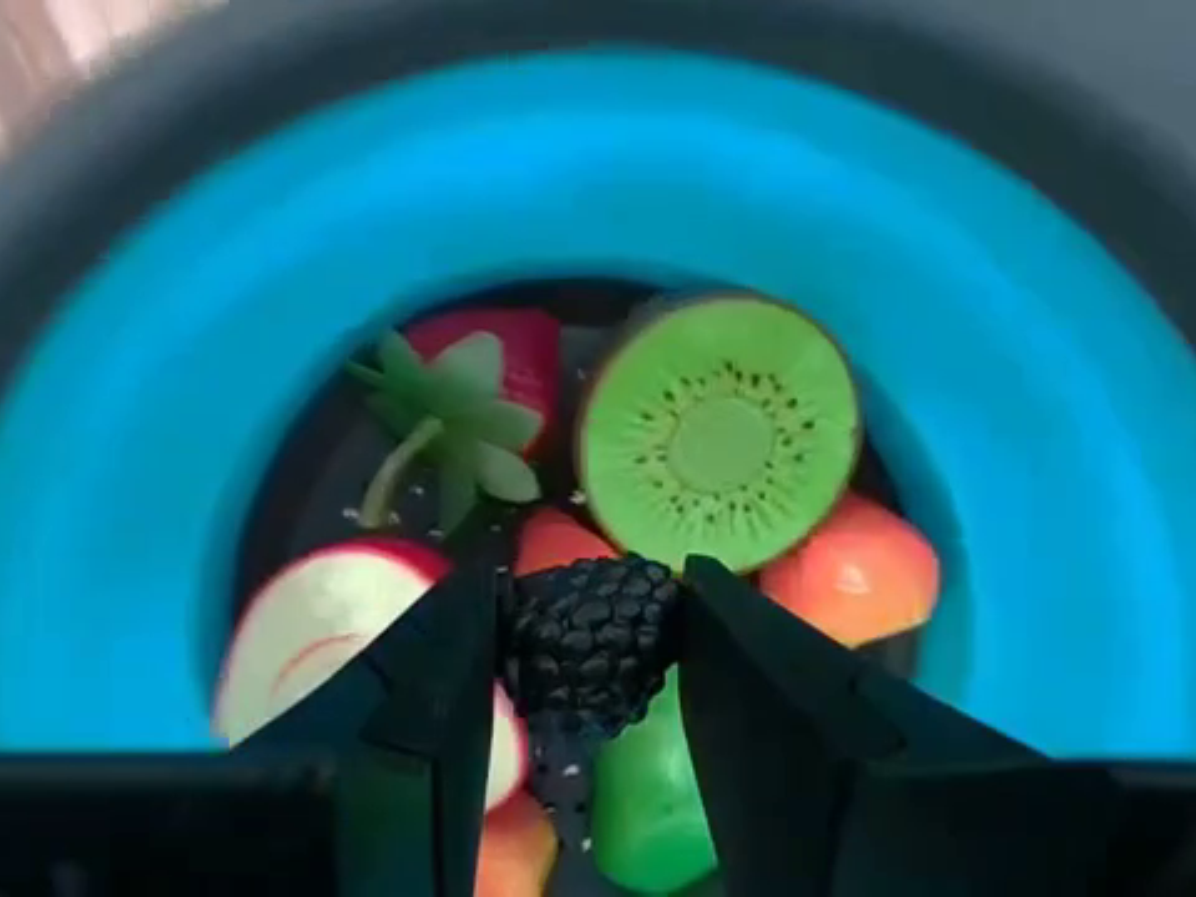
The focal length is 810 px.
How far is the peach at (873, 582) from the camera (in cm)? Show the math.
Physical size ≈ 2.7 cm
Endpoints: (808, 539), (928, 619)
Apparent size = √((928 - 808)² + (619 - 539)²) = 144 px
Distance = focal length × physical size / apparent size = 810 × 2.7 / 144 = 15.2 cm
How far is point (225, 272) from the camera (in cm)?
11.8
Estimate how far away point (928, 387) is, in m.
0.132
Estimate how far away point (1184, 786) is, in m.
0.035
